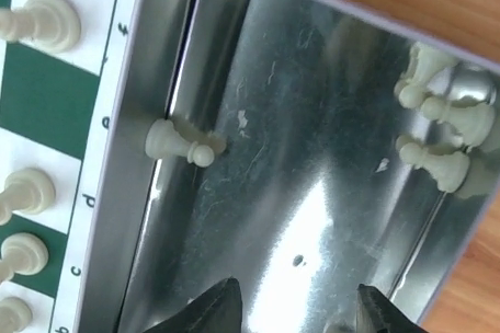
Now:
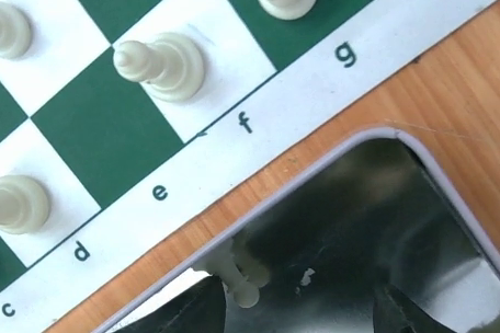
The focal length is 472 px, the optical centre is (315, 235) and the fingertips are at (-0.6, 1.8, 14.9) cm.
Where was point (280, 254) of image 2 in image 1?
[213, 113]
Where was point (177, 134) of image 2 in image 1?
[90, 72]
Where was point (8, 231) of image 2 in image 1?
[30, 213]
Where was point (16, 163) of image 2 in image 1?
[12, 161]
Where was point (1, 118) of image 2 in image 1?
out of view
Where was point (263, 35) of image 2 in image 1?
out of view
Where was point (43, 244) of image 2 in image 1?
[64, 211]
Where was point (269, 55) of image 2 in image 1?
out of view
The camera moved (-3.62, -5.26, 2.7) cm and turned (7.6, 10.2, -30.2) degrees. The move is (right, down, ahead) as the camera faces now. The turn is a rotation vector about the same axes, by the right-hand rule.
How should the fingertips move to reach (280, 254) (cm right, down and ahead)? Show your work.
Same point in image 1: (213, 113)
Lens distortion: small
Without the rotation = (213, 113) rotated by (-7.6, -10.2, 30.2) degrees = (191, 115)
Shift in y = 115 - 254 = -139 px
Pixels from centre = 115 - 235 = -120 px
Depth = (focal length × move down - pixels from centre × move ahead) / shift = (472 × (-5.26) - (-120) × 2.7) / (-139) = (-2482.72 - (-324)) / (-139) = -2158.72 / (-139) = 15.5 cm
Right of the camera = (x - centre x) × depth / focal length = (280 - 315) × 15.5 / 472 = -1.1 cm
Down from the camera = (y - centre y) × depth / focal length = (254 - 235) × 15.5 / 472 = 0.6 cm
Offset = (right, down, depth) - fingertips = (-1.1, 0.6, 15.5) - (-0.6, 1.8, 14.9) = (-0.5, -1.2, 0.6) cm
Between the fingers? maybe
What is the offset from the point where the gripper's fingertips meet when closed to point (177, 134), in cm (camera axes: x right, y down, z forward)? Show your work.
Same point in image 1: (90, 72)
Lens distortion: small
Without the rotation = (90, 72) rotated by (-7.6, -10.2, 30.2) degrees = (102, 12)
Shift in y = 12 - 134 = -122 px
Pixels from centre = 12 - 235 = -223 px
Depth = (focal length × move down - pixels from centre × move ahead) / shift = (472 × (-5.26) - (-223) × 2.7) / (-122) = (-2482.72 - (-602.1)) / (-122) = -1880.62 / (-122) = 15.4 cm
Right of the camera = (x - centre x) × depth / focal length = (177 - 315) × 15.4 / 472 = -4.5 cm
Down from the camera = (y - centre y) × depth / focal length = (134 - 235) × 15.4 / 472 = -3.3 cm
Offset = (right, down, depth) - fingertips = (-4.5, -3.3, 15.4) - (-0.6, 1.8, 14.9) = (-3.9, -5.1, 0.5) cm
Between the fingers? no
